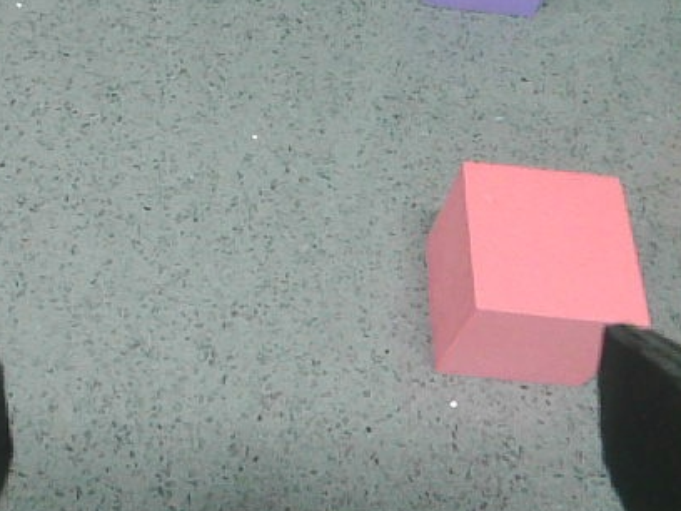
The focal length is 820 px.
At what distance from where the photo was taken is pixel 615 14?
0.446 meters

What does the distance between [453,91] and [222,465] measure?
0.211 meters

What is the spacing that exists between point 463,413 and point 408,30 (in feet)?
0.658

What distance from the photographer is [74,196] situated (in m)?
0.343

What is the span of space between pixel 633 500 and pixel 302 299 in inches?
9.65

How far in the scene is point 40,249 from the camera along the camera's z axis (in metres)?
0.328

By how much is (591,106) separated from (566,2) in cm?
7.2

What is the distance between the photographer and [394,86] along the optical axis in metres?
0.398

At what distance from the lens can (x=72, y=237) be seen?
33.3cm

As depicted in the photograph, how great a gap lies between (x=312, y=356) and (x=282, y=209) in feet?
0.223

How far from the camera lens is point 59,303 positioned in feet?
1.045

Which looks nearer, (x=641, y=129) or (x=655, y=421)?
(x=655, y=421)

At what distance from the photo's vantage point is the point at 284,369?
32.0 centimetres

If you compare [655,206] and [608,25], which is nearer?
[655,206]

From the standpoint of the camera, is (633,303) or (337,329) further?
(337,329)

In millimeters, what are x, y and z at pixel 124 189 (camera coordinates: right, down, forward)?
(-93, -28, 348)

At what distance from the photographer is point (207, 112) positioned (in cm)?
37.4

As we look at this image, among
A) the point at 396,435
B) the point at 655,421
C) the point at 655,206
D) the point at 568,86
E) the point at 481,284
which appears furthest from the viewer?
the point at 568,86

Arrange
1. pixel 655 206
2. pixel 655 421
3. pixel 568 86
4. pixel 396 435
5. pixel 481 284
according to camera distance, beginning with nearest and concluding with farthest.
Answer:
pixel 655 421
pixel 481 284
pixel 396 435
pixel 655 206
pixel 568 86

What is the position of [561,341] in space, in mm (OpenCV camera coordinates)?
(78, 30, 296)

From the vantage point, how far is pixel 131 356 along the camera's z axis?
0.313 m

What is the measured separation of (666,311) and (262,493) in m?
0.187

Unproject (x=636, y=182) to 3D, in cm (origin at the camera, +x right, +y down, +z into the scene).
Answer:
(13.8, -3.4, 39.1)
